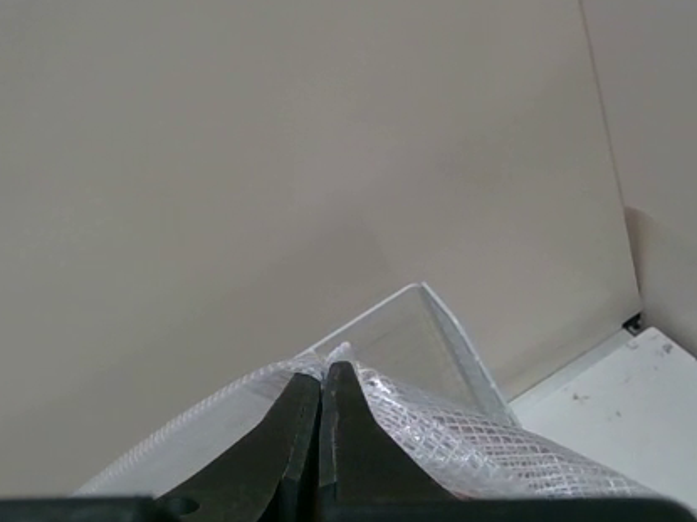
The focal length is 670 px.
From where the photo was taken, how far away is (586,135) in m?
0.562

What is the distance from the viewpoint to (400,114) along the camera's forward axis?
491 millimetres

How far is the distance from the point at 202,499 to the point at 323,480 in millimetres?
16

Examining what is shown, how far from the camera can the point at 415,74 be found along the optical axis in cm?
48.0

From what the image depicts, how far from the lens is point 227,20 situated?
41.7 centimetres

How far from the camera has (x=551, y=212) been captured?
0.589 metres

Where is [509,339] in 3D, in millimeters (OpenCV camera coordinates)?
(158, 78, 649)

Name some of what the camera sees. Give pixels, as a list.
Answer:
- clear mesh-textured pouch (482,422)

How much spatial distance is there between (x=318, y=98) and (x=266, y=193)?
0.252 feet

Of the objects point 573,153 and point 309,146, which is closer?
point 309,146

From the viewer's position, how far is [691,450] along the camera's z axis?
56.9cm

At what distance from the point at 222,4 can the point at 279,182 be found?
0.410ft

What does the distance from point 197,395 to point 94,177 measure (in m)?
0.204

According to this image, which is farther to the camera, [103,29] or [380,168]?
[380,168]

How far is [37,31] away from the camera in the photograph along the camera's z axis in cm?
38.2

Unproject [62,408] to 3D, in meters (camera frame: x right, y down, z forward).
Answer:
(-0.220, 0.114, 0.504)

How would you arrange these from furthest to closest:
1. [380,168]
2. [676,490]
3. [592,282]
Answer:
[592,282] > [676,490] > [380,168]

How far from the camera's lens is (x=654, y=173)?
544mm
